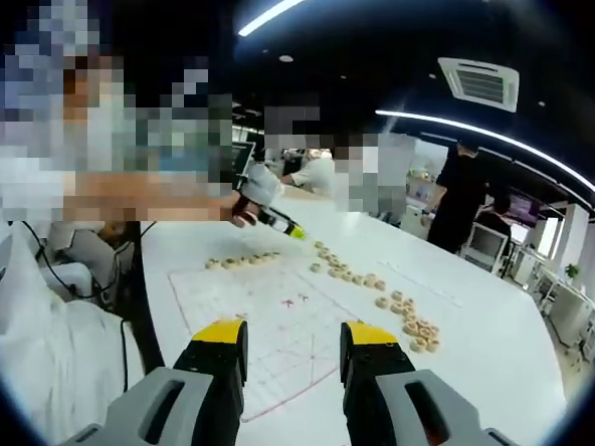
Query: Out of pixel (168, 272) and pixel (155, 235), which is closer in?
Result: Pixel (168, 272).
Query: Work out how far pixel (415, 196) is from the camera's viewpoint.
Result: About 3.831 m.
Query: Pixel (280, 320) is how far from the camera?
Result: About 0.291 m.
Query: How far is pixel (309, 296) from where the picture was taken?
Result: About 0.367 m.
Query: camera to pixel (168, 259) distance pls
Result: About 0.355 m.
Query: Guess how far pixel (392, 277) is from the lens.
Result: About 0.509 m.
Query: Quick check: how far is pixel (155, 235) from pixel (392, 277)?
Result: About 0.610 m.
